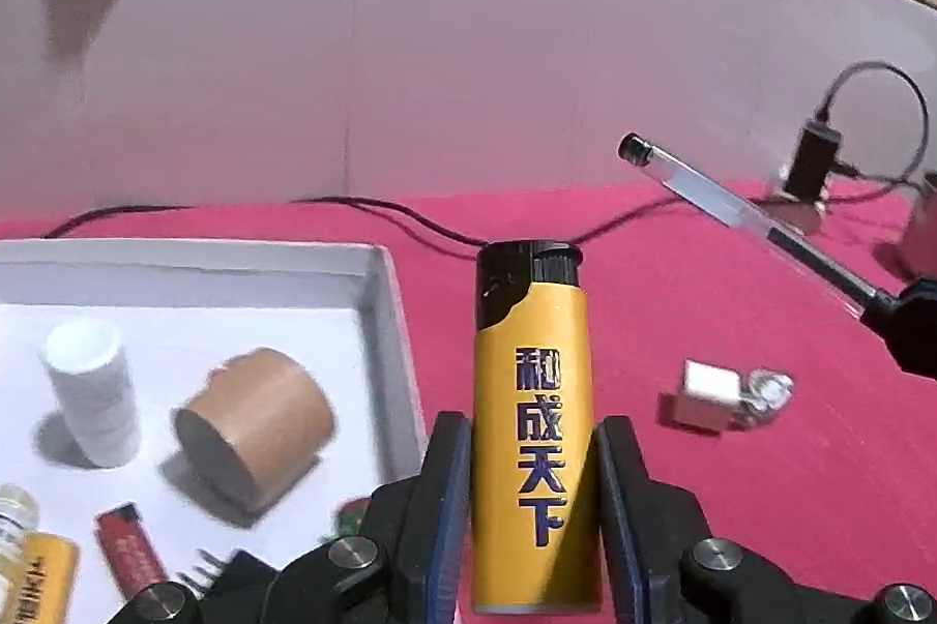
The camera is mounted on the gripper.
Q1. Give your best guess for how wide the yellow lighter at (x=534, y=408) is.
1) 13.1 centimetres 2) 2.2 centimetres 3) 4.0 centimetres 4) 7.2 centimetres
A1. 2) 2.2 centimetres

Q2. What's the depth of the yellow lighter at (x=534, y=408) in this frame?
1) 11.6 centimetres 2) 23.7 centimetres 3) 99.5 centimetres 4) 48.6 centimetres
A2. 1) 11.6 centimetres

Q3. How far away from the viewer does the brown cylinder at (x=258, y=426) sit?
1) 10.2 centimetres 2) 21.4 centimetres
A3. 2) 21.4 centimetres

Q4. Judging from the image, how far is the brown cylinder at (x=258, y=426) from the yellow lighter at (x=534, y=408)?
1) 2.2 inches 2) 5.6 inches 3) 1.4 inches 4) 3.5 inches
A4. 2) 5.6 inches

